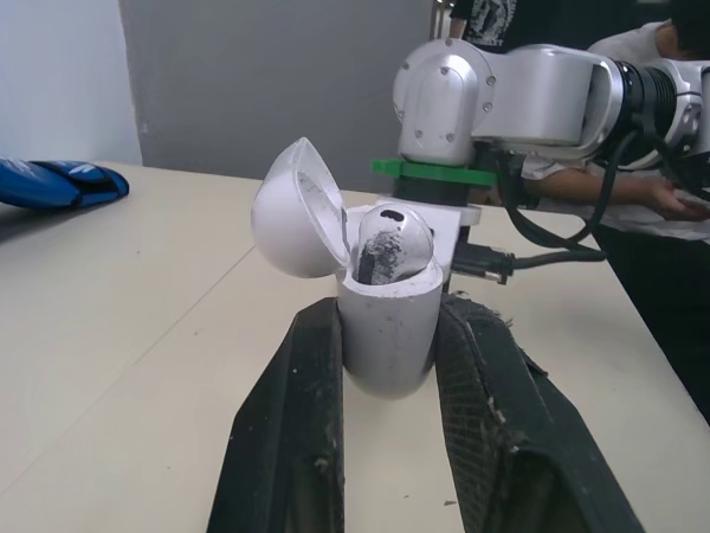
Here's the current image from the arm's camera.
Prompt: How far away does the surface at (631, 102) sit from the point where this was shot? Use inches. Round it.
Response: 9

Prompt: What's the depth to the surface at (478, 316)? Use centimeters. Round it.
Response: 8

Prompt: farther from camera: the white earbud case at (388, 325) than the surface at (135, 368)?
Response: No.

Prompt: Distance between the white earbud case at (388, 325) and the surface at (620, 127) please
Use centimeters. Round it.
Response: 22

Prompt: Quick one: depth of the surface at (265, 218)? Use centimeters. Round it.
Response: 8

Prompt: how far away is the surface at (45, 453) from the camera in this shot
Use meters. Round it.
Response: 0.24

